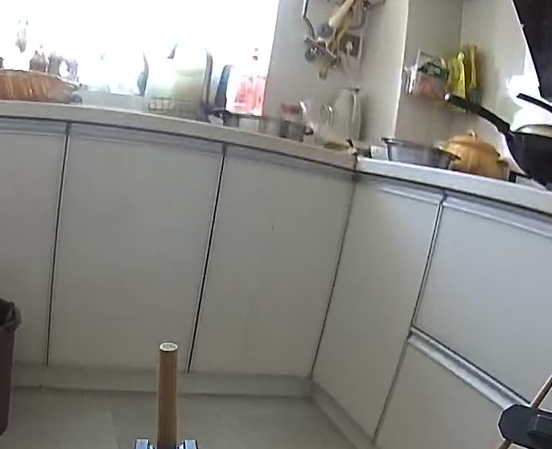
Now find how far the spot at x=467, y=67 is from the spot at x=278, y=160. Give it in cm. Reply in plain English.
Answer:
Just about 90 cm.
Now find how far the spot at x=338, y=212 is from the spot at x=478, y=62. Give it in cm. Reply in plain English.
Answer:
Just about 91 cm.
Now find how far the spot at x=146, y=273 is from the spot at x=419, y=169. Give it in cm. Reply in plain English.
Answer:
Just about 75 cm.
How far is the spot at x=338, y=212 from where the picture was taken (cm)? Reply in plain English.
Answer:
Maybe 147 cm.
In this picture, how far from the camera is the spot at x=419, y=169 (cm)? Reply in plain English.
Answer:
Approximately 118 cm.
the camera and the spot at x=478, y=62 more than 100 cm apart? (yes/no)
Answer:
Yes.
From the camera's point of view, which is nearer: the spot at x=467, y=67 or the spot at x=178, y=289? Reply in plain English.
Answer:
the spot at x=178, y=289
